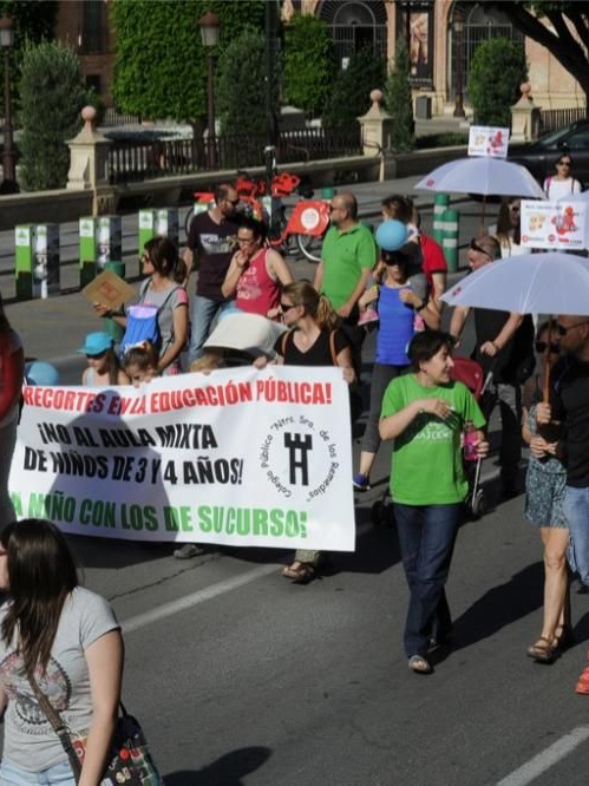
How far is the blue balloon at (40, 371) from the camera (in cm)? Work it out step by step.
Edges: (25, 373), (59, 373)
Actual size ~ 23.1 cm
Apparent size = 59 - 25 = 34 px
Focal length ~ 1790 px
Distance from the camera = focal length * actual size / apparent size = 1790 * 23.1 / 34 = 1216.1 cm
